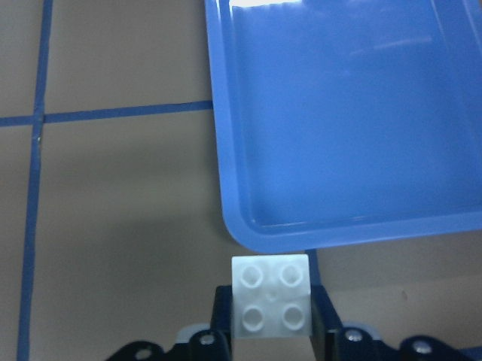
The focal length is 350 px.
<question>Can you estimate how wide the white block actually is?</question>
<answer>It's about 3.0 cm across.</answer>
